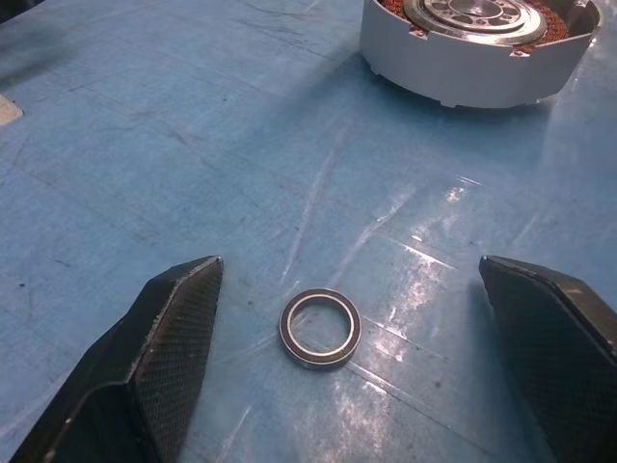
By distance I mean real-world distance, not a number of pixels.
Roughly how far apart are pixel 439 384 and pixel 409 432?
0.045 ft

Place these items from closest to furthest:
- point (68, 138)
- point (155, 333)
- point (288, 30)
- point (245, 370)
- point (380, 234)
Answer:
point (155, 333) < point (245, 370) < point (380, 234) < point (68, 138) < point (288, 30)

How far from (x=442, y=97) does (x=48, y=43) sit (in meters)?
0.195

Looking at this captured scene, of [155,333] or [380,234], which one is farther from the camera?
[380,234]

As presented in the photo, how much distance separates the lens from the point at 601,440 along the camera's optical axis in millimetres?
61

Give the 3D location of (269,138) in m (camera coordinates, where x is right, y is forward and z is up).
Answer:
(-0.016, 0.145, 0.037)

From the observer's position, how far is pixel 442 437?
3.29 inches

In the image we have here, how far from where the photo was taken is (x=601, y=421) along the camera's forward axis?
61mm

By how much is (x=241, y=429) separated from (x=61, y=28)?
0.228 m

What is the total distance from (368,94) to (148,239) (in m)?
0.110

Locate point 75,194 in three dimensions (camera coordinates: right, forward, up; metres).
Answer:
(-0.079, 0.125, 0.014)

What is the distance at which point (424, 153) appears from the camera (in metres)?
0.142

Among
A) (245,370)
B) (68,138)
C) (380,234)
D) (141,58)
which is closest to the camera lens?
(245,370)

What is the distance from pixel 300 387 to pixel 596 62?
22.2 cm

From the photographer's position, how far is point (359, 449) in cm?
8.2

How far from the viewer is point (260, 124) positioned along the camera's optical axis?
15.0cm

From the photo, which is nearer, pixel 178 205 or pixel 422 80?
pixel 178 205

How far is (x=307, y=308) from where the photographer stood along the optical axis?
0.334 feet

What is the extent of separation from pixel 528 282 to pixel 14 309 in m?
0.127

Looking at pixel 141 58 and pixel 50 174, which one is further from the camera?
pixel 141 58

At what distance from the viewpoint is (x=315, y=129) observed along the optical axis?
14.9cm

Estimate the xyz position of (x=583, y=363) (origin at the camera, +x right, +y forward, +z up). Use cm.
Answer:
(4.6, 6.4, -2.2)

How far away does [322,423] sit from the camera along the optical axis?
8.4 centimetres
